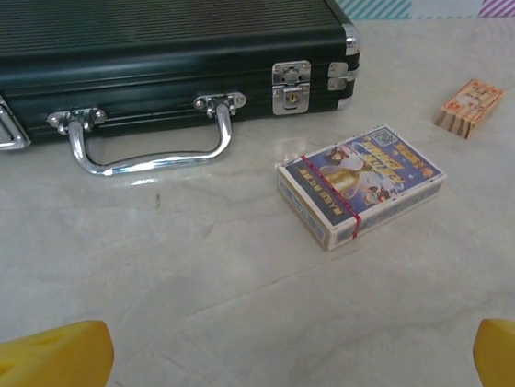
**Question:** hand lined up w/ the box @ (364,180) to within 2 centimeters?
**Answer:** no

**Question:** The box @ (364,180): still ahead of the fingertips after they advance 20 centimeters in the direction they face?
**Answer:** no

